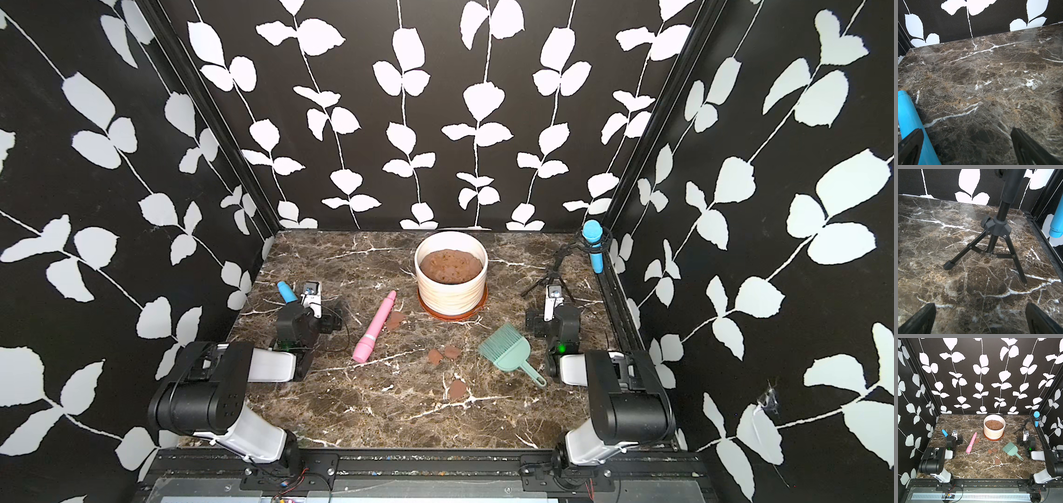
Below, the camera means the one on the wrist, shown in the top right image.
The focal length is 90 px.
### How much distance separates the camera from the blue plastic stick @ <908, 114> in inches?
Estimated at 6.7 inches.

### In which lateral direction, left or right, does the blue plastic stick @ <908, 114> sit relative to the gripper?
Hmm, left.

